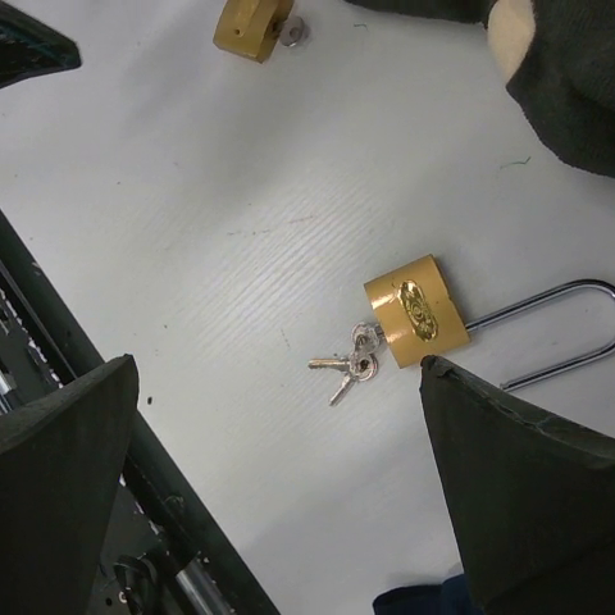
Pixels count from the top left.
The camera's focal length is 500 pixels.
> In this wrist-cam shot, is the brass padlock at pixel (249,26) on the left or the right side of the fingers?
Pretty sure it's left.
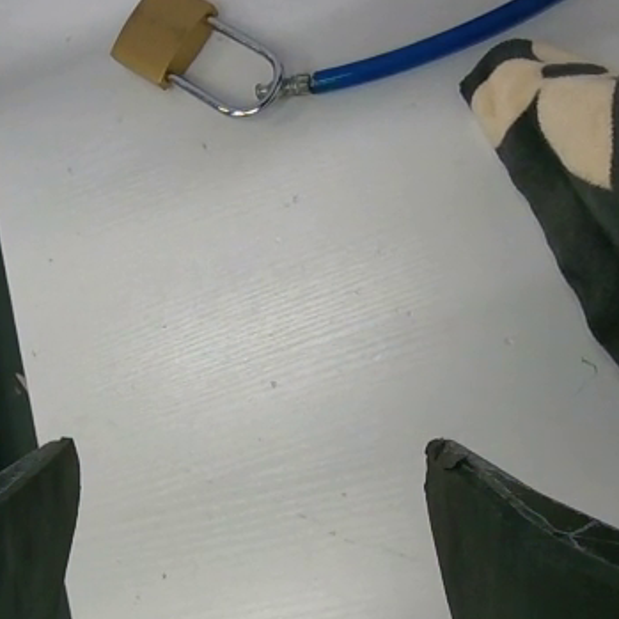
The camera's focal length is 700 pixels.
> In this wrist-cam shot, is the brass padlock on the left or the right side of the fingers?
Pretty sure it's left.
